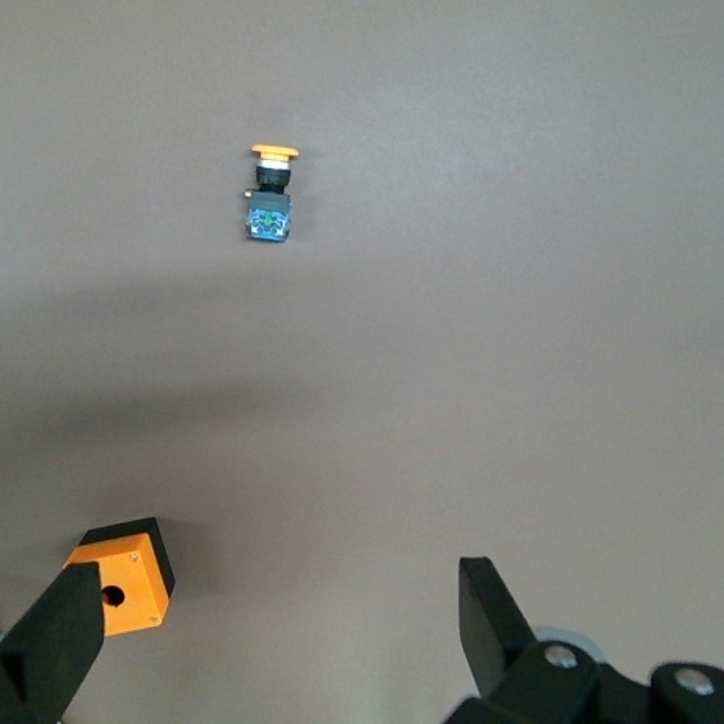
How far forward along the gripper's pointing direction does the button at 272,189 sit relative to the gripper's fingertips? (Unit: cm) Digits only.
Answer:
36.7
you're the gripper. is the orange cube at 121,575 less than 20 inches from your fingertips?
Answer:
yes
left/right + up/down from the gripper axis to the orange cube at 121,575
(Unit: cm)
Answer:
16.2 left, 18.3 down
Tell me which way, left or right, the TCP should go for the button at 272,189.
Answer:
left
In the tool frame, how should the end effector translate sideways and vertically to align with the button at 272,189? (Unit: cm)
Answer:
2.6 left, 15.3 up
